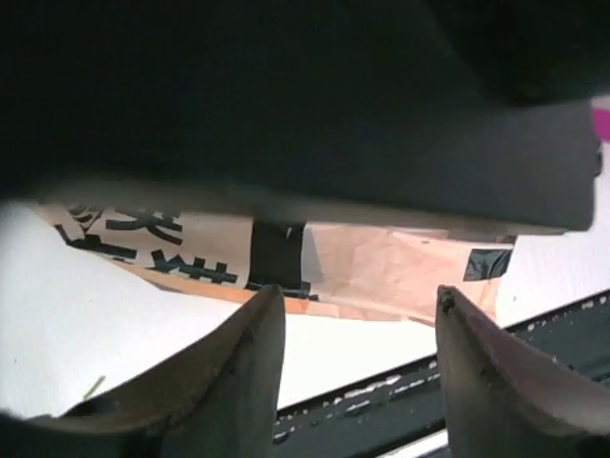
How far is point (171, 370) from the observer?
9.2 centimetres

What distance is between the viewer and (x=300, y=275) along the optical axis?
19.5cm

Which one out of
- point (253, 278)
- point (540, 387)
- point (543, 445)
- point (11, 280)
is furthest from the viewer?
point (11, 280)

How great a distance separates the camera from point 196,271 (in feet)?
0.600

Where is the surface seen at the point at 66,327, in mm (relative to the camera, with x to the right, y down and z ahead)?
(-129, 53, 322)

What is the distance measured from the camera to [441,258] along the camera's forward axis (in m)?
0.215

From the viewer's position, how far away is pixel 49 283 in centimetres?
31.8

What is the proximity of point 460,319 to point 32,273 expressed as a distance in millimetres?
270

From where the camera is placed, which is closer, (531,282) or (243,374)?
(243,374)

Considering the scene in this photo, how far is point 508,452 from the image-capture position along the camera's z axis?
6.8cm

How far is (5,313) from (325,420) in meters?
0.192

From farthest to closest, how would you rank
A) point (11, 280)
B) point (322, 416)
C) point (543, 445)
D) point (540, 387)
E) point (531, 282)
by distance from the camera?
point (531, 282) > point (322, 416) > point (11, 280) > point (540, 387) > point (543, 445)

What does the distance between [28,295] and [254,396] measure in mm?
253

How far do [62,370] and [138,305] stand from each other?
5.2 cm

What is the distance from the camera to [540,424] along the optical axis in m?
0.056

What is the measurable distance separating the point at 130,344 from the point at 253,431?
246 mm

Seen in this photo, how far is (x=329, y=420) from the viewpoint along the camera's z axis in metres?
0.359

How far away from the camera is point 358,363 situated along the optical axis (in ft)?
1.190

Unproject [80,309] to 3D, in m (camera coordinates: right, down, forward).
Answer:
(-0.121, 0.044, 0.323)

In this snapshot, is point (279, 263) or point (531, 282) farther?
point (531, 282)

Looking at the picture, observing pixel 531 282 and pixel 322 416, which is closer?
pixel 322 416

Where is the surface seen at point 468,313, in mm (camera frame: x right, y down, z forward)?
(34, 18, 114)

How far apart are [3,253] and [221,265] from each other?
18.3 centimetres
